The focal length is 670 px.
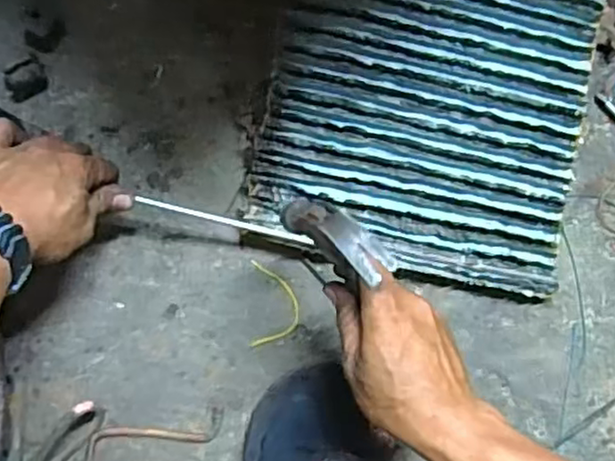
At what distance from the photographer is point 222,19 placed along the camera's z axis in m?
0.574

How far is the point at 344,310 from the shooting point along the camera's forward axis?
1.534 feet

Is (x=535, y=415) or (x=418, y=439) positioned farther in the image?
(x=535, y=415)

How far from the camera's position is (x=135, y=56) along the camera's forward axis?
1.913 feet

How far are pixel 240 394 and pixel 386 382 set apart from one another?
199mm

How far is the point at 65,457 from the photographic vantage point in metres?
0.575

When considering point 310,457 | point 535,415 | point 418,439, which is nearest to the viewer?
point 418,439

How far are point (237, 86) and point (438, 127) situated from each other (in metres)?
0.180

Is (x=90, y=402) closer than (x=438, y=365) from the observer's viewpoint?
No

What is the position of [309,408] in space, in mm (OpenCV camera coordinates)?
(3, 144, 552)

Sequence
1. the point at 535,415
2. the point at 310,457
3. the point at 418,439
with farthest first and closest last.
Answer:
the point at 535,415 → the point at 310,457 → the point at 418,439

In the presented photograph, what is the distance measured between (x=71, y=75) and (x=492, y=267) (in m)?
0.401

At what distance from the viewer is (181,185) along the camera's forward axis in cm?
59.1

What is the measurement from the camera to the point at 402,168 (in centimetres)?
57.1

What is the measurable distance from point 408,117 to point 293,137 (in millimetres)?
101

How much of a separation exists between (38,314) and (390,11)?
392mm

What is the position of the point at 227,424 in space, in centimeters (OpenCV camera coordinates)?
(-6.7, 16.6, 58.9)

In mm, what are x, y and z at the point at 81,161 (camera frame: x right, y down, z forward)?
(-161, -50, 489)

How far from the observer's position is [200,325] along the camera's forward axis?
1.929 feet

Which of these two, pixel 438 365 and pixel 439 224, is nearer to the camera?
pixel 438 365

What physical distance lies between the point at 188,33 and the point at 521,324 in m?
0.396

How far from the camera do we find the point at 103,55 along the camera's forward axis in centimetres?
58.2

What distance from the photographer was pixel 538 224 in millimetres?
583
